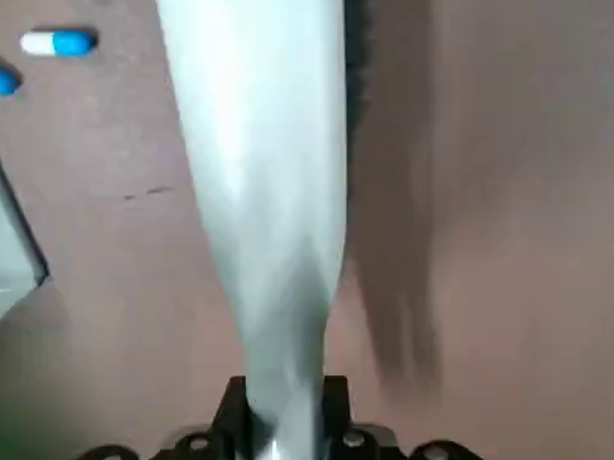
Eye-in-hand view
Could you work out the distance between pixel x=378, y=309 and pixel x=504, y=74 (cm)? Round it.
about 10 centimeters

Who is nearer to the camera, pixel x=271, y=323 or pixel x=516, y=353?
pixel x=271, y=323

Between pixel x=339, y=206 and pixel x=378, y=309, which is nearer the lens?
pixel x=339, y=206

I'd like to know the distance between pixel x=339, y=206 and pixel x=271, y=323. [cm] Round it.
about 3 centimeters

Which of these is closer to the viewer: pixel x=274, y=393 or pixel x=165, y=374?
pixel x=274, y=393

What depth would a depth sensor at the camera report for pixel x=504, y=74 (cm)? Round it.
about 15 centimeters

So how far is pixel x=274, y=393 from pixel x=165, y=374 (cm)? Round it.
about 13 centimeters

